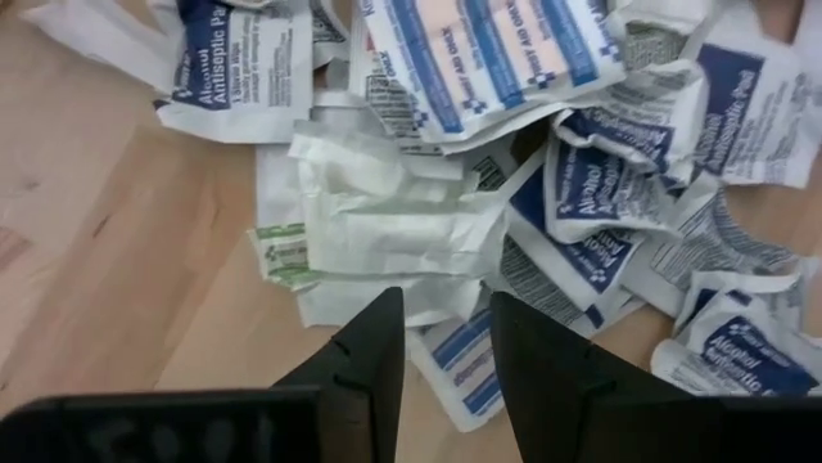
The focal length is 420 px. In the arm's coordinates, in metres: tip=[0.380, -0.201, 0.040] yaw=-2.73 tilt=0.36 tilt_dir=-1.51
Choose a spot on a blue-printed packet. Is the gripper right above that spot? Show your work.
Blue-printed packet: at (737, 354)
Going straight down, the gripper lands at: (442, 299)
Offset right in the image ≈ 0.092 m
Offset up in the image ≈ -0.018 m
Image right, in the arm's axes = (cos(yaw), sin(yaw)) = (cos(-2.73), sin(-2.73)) = (-0.916, -0.400)
Image up, in the arm's axes = (-sin(yaw), cos(yaw)) = (0.400, -0.916)
Move = offset right × image right + offset up × image up = 0.092 × (-0.916, -0.400) + (-0.018) × (0.400, -0.916) = (-0.091, -0.020) m
Target = tip + move = (0.380, -0.201) + (-0.091, -0.020) = (0.289, -0.221) m
Distance to move = √((-0.091)² + (-0.020)²) = 0.093 m
Lined up (within 0.02 m)? 0.093 ≥ 0.02, so no
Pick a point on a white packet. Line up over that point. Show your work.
White packet: at (238, 102)
Going straight down, the gripper lands at: (442, 299)
Offset right in the image ≈ -0.060 m
Offset up in the image ≈ 0.058 m
Image right, in the arm's axes = (cos(yaw), sin(yaw)) = (cos(-2.73), sin(-2.73)) = (-0.916, -0.400)
Image up, in the arm's axes = (-sin(yaw), cos(yaw)) = (0.400, -0.916)
Move = offset right × image right + offset up × image up = -0.060 × (-0.916, -0.400) + 0.058 × (0.400, -0.916) = (0.078, -0.029) m
Target = tip + move = (0.380, -0.201) + (0.078, -0.029) = (0.458, -0.230) m
Distance to move = √(0.078² + (-0.029)²) = 0.083 m
Lined up before moving (within 0.02 m)? 0.083 ≥ 0.02, so no
